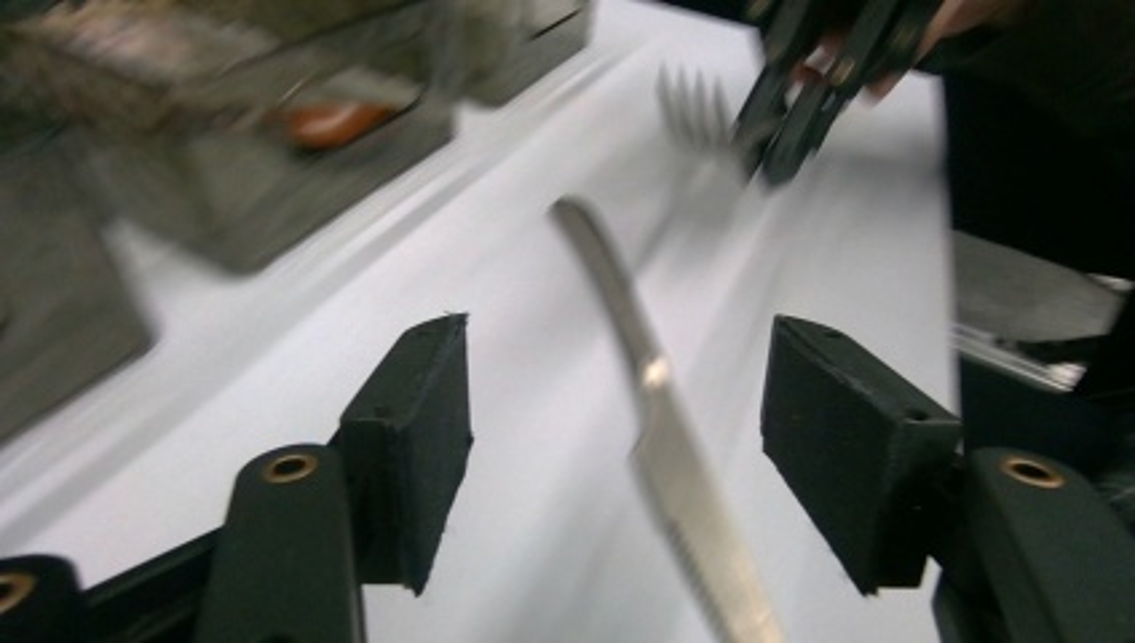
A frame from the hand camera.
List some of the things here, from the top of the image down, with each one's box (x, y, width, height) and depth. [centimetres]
clear plastic container: [5, 0, 453, 273]; 19.0 cm
clear plastic container: [458, 0, 134, 104]; 33.5 cm
clear plastic container: [0, 107, 150, 332]; 16.4 cm
silver metal knife: [551, 198, 233, 445]; 18.2 cm

